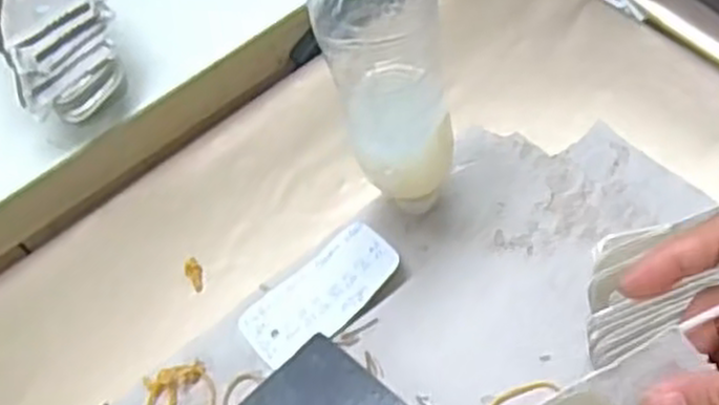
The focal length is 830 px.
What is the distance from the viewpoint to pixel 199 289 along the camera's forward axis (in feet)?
1.783

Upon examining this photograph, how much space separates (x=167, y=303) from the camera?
1.765ft

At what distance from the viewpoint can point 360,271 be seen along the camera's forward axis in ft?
1.698

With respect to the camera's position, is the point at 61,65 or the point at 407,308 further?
the point at 61,65

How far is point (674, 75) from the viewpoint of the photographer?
57.3 cm

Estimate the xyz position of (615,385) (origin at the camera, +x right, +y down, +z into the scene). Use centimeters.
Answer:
(9.2, 6.6, 29.0)

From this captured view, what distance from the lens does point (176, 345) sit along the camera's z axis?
519 mm

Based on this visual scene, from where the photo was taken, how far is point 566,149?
548mm

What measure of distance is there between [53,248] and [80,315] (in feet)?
0.247

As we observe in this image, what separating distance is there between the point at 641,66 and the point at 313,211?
0.256 meters

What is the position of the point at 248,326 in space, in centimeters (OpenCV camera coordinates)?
(-6.8, 7.7, 51.9)

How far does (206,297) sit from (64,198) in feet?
0.459

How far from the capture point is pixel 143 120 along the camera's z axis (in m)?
0.607

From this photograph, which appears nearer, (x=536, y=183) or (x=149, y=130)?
(x=536, y=183)

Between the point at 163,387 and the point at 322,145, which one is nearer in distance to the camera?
the point at 163,387

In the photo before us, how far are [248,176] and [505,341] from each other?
22.0 centimetres

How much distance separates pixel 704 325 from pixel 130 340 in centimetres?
35.9

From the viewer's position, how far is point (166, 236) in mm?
571

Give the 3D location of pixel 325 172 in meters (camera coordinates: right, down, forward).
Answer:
(-0.023, -0.020, 0.579)

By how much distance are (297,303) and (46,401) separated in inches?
6.25

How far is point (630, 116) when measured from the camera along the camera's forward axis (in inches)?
22.03
